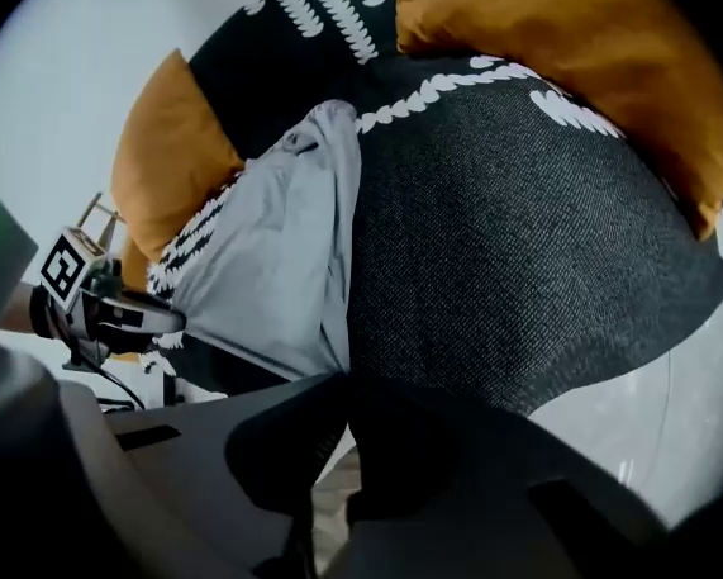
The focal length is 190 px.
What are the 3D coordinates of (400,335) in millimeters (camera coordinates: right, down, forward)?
(24, 28, 116)

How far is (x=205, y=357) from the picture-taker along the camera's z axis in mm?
208

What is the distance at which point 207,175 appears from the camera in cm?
28.7

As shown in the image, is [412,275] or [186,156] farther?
[186,156]

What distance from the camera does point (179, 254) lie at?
32.1cm

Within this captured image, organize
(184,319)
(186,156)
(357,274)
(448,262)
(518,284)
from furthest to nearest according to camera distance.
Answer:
(186,156)
(184,319)
(357,274)
(448,262)
(518,284)

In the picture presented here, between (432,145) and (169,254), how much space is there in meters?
0.61

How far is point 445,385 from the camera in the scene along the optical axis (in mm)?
100

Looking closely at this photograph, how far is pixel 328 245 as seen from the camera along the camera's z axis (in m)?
0.14

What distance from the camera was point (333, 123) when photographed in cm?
15.0

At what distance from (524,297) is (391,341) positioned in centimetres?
7.9

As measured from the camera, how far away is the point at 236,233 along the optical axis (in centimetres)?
18.2

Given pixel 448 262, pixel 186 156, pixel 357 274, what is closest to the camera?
pixel 448 262

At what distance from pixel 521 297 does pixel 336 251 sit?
0.12 metres

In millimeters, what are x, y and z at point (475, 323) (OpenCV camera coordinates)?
(62, 19, 97)

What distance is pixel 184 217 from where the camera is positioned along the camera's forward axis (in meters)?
0.34

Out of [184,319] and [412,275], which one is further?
[184,319]

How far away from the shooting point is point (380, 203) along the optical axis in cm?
13.7

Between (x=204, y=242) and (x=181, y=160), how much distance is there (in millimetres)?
210

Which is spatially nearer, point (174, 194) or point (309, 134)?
point (309, 134)

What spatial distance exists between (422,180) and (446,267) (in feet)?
0.22

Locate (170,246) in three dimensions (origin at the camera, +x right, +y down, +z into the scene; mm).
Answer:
(-515, -109, 370)

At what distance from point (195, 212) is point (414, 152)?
1.591 ft
